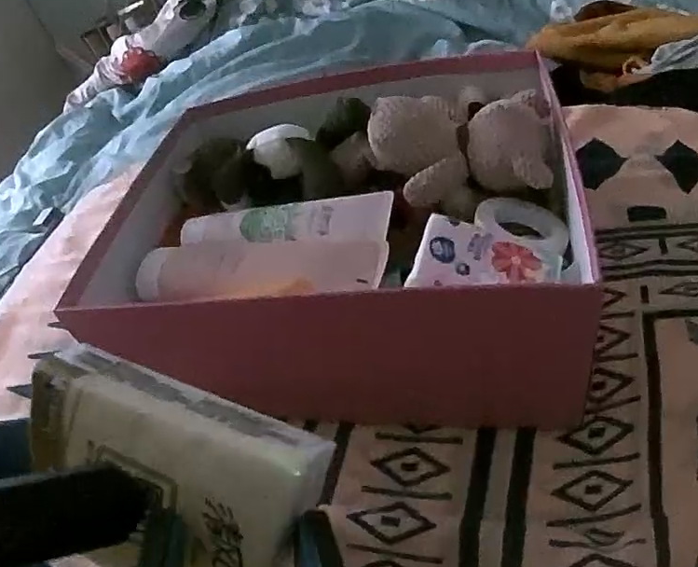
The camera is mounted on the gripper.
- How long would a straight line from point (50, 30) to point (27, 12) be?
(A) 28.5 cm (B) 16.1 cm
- (B) 16.1 cm
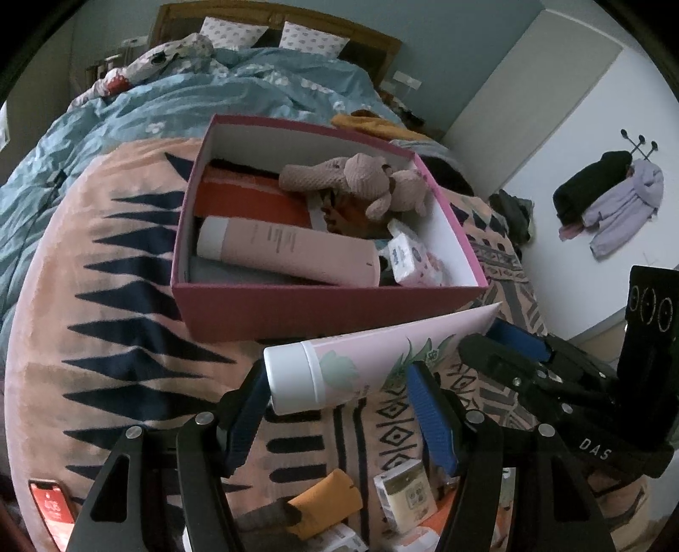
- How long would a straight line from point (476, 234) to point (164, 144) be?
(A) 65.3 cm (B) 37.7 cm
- (A) 65.3 cm
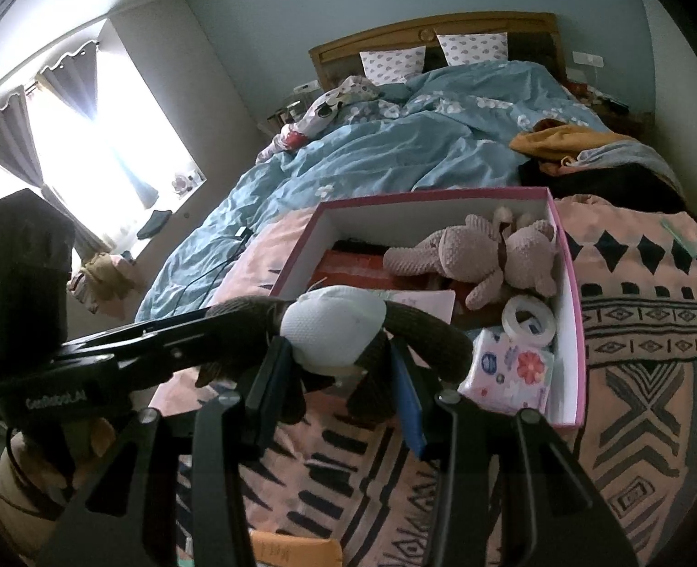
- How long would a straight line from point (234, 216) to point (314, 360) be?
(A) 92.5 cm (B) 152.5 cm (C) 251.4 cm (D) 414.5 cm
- (A) 92.5 cm
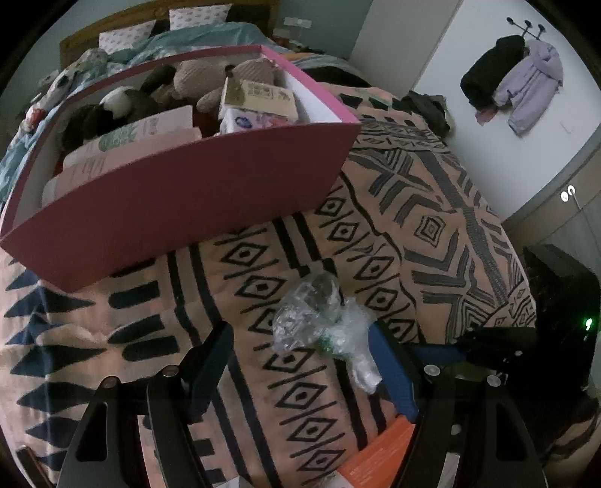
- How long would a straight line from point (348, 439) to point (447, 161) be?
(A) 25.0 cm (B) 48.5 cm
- (B) 48.5 cm
